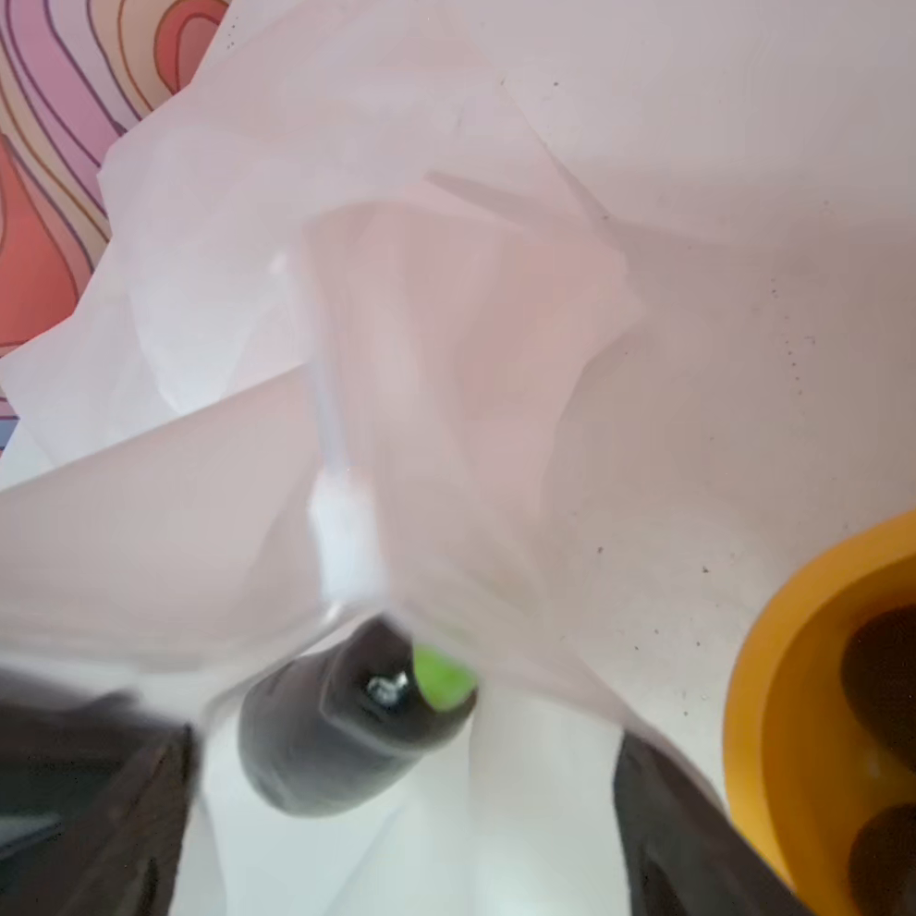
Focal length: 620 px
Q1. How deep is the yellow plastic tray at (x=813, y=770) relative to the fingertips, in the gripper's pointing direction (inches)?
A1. Estimated 1.8 in.

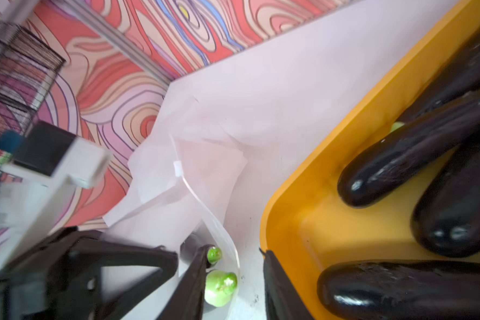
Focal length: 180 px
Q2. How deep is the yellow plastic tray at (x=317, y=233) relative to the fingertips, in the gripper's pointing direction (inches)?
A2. Estimated 3.8 in.

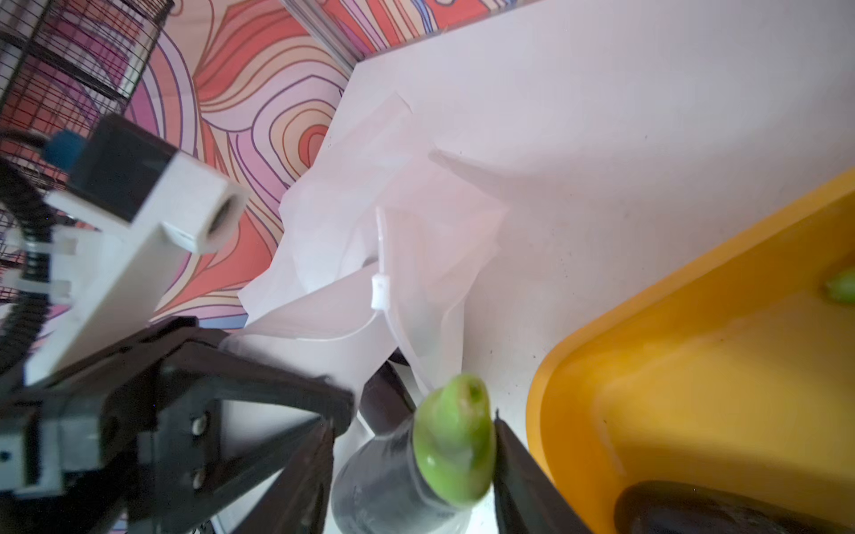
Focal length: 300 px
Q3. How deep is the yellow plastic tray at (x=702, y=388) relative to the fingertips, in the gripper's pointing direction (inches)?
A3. Estimated 2.6 in.

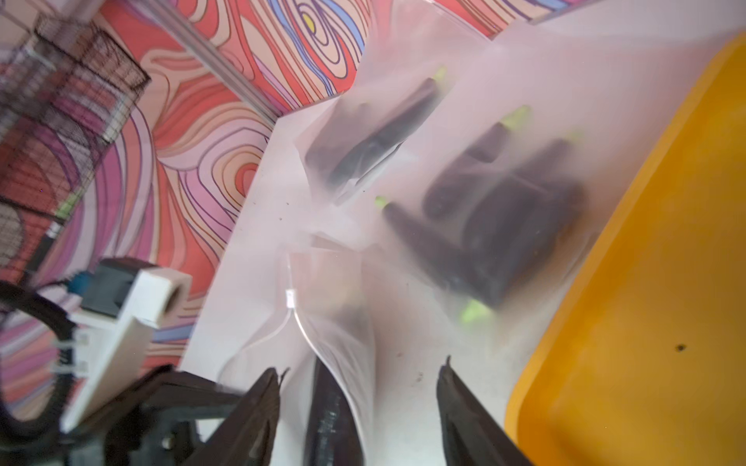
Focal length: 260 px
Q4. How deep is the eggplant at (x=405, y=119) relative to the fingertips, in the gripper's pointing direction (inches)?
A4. Estimated 14.9 in.

